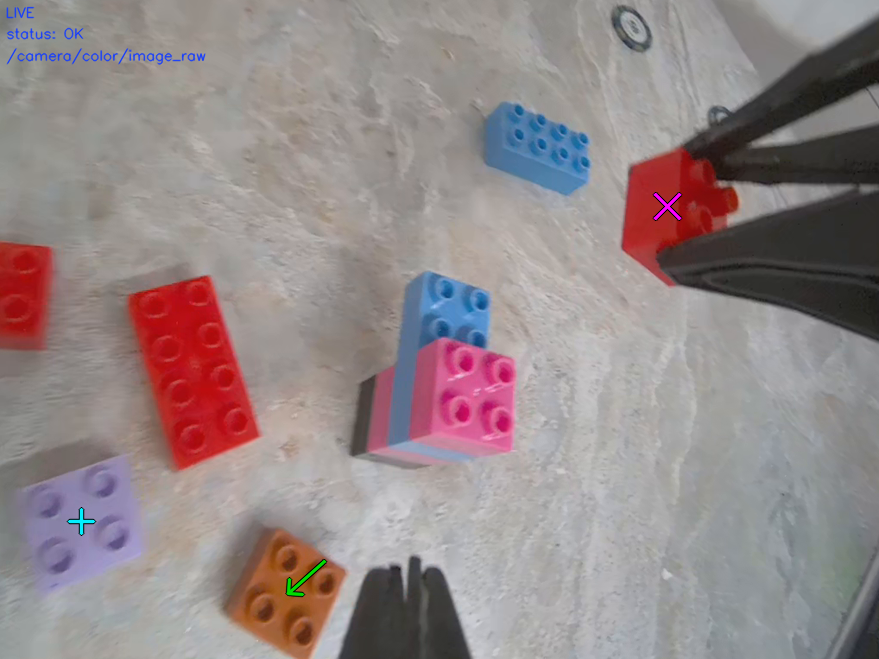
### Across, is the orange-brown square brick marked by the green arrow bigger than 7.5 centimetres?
No.

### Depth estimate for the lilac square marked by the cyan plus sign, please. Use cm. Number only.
18.1

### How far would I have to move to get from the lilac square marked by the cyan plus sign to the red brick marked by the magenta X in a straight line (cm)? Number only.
21.0

